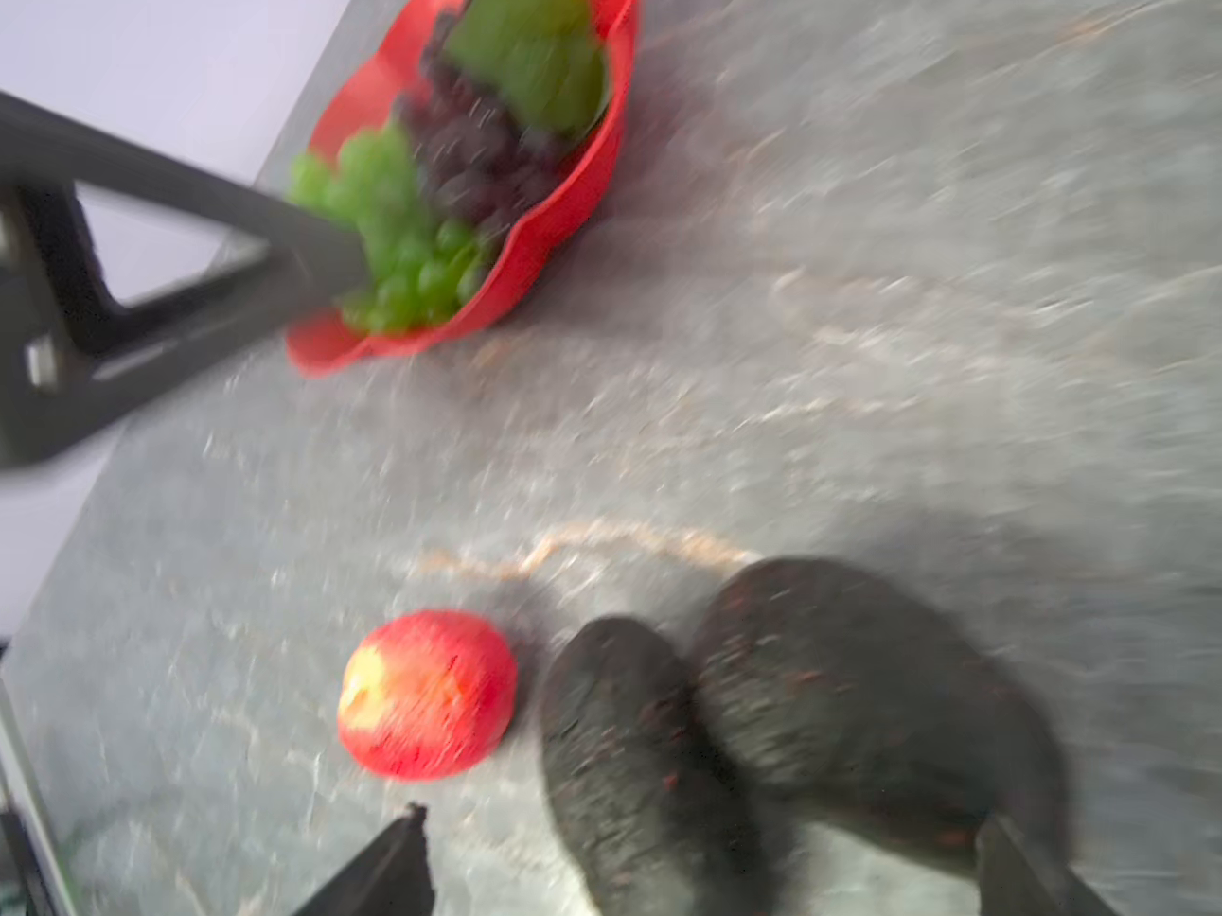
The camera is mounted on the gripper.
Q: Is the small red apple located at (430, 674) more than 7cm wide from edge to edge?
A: No.
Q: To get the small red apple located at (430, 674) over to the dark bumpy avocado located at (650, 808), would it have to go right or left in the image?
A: Right.
